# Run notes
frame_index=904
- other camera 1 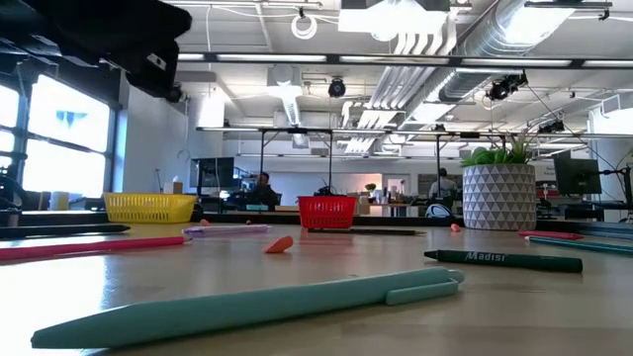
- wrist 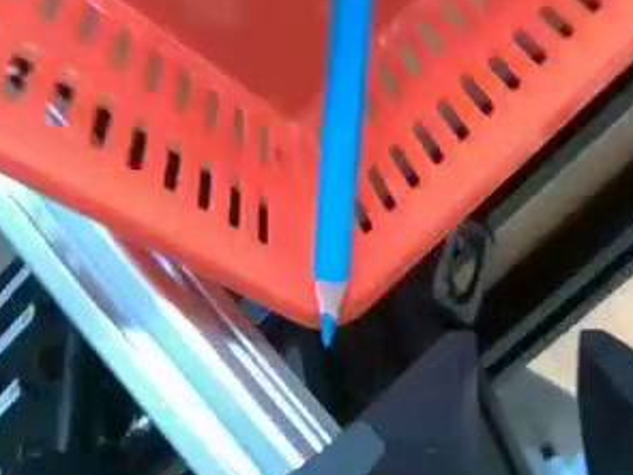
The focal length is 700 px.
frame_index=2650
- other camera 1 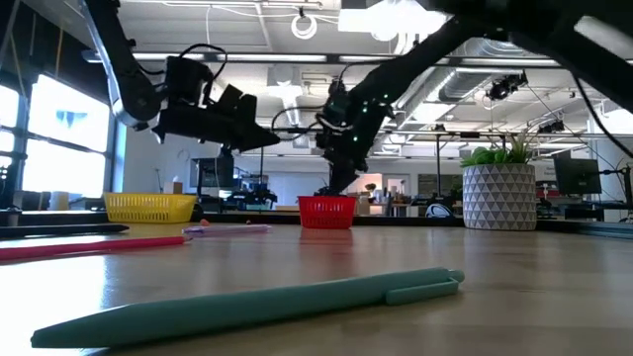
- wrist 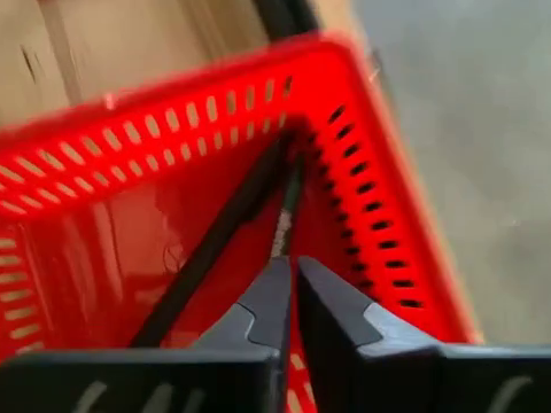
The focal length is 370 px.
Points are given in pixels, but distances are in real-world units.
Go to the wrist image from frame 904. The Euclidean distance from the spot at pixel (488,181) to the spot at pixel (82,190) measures 73 mm.
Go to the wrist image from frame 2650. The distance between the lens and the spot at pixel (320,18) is 164 mm.
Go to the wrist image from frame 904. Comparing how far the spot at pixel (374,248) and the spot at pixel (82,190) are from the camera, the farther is the spot at pixel (374,248).
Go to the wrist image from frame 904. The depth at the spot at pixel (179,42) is 166 mm.
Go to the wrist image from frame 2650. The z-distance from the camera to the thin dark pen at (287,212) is 159 mm.
